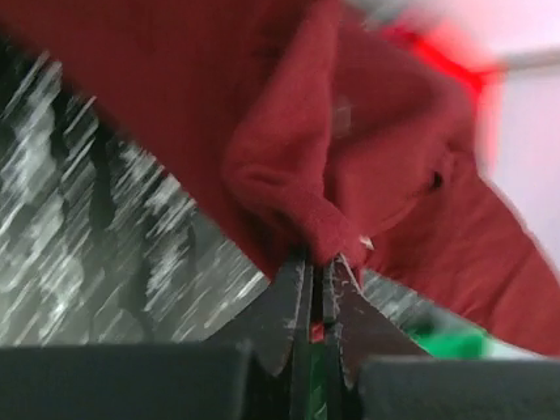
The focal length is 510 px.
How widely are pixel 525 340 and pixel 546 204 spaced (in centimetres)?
66.9

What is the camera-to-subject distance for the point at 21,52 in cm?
42.5

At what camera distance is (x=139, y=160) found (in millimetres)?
501

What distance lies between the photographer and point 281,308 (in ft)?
0.314

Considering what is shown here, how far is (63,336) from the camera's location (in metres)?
0.459

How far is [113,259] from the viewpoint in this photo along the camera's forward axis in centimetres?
48.7

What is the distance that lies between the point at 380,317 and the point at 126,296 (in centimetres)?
44.2

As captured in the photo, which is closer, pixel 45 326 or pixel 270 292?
pixel 270 292

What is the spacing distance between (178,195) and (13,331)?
0.188 metres

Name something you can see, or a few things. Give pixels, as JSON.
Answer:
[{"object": "cloth", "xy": [298, 135]}]

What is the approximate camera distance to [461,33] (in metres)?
0.837

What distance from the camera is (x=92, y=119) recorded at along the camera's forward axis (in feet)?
1.532

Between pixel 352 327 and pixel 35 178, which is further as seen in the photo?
pixel 35 178

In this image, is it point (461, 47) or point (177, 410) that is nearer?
point (177, 410)

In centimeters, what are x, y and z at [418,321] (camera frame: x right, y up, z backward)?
(24.0, -19.3, -87.5)

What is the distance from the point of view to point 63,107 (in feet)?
1.474

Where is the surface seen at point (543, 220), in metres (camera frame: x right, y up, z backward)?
(0.468, -0.019, -0.865)

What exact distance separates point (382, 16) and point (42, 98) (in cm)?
52.8
